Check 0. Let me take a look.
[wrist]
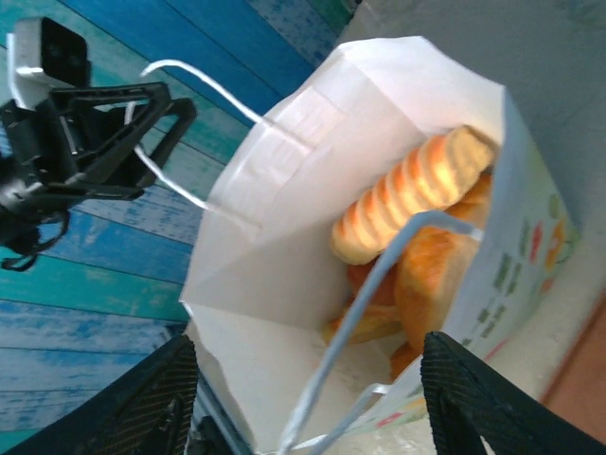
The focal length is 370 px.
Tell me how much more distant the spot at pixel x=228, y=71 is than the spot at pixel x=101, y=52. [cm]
11.6cm

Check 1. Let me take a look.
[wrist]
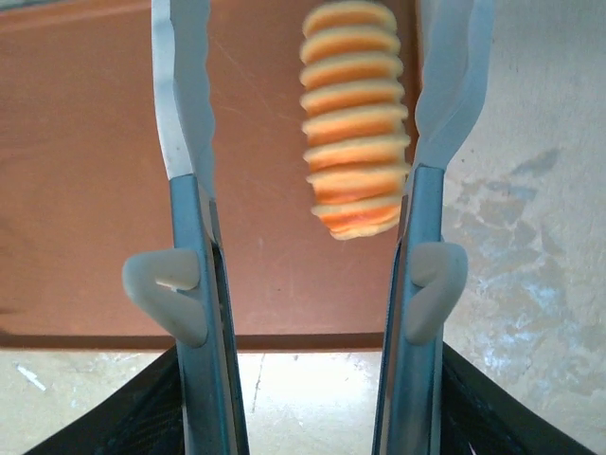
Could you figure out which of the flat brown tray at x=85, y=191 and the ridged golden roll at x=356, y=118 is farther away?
the flat brown tray

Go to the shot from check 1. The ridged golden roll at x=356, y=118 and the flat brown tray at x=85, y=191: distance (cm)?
22.2cm

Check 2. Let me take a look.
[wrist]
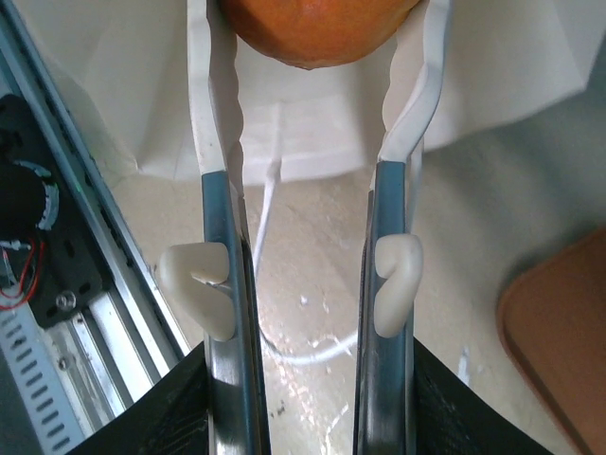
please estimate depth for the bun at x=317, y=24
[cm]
9.4cm

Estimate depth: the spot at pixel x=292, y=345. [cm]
25.3cm

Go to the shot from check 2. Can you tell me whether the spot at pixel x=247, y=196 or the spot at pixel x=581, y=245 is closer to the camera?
the spot at pixel x=581, y=245

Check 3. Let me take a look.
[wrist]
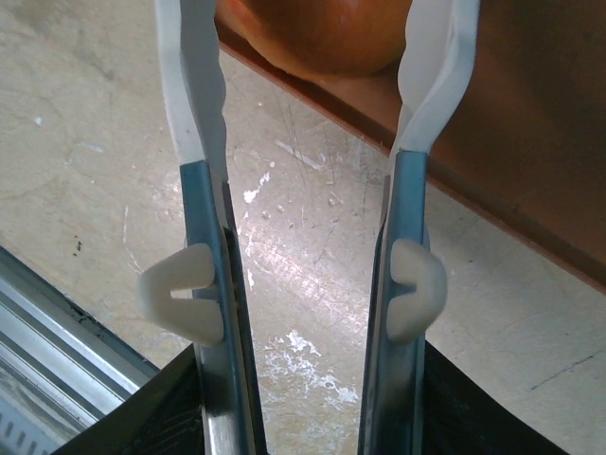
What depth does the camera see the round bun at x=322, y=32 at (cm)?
12.4cm

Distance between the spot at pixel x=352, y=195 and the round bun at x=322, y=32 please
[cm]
7.3cm

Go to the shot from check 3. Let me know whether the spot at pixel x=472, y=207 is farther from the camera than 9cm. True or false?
true

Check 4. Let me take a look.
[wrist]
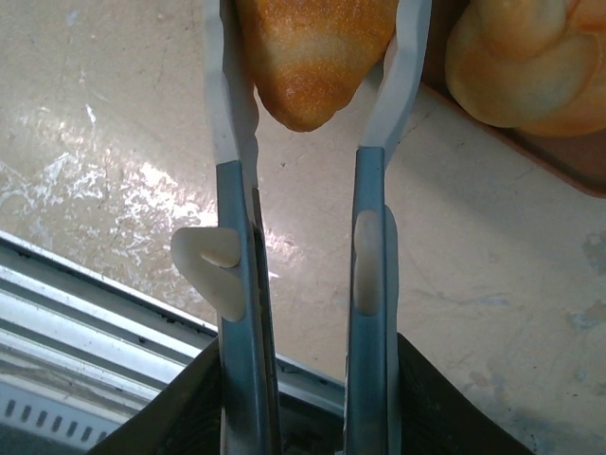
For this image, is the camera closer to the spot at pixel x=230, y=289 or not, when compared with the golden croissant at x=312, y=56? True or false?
true

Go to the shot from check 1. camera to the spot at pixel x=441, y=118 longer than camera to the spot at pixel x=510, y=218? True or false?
false

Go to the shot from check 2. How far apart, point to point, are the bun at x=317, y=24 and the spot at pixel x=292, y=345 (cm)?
20.7cm

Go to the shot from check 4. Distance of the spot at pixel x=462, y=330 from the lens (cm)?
24.6cm

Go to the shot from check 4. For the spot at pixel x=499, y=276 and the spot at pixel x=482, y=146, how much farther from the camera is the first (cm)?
3.0cm

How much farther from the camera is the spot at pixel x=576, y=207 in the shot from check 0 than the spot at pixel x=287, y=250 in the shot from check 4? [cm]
12.2cm

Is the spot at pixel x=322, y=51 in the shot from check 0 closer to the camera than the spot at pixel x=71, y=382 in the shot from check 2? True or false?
false

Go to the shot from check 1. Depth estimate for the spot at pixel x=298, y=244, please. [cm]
27.2cm

